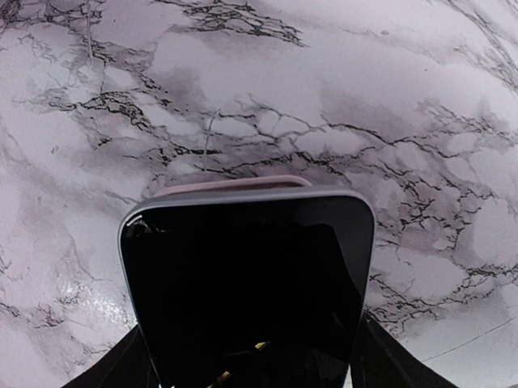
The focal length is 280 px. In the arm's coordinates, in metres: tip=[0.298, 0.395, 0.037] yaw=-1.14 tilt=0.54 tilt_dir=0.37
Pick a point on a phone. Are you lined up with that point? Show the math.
Phone: pixel (247, 271)
Going straight down, the gripper lands at: (255, 333)
Gap right in the image ≈ -0.003 m
Gap up in the image ≈ 0.025 m
Image right, in the arm's axes = (cos(yaw), sin(yaw)) = (cos(-1.14), sin(-1.14)) = (0.418, -0.909)
Image up, in the arm's axes = (-sin(yaw), cos(yaw)) = (0.909, 0.418)
Move = gap right × image right + gap up × image up = -0.003 × (0.418, -0.909) + 0.025 × (0.909, 0.418) = (0.021, 0.013) m
Target = tip + move = (0.298, 0.395) + (0.021, 0.013) = (0.319, 0.408) m
Length of the move = √(0.021² + 0.013²) = 0.025 m
Lined up (within 0.02 m)? 0.025 ≥ 0.02, so no
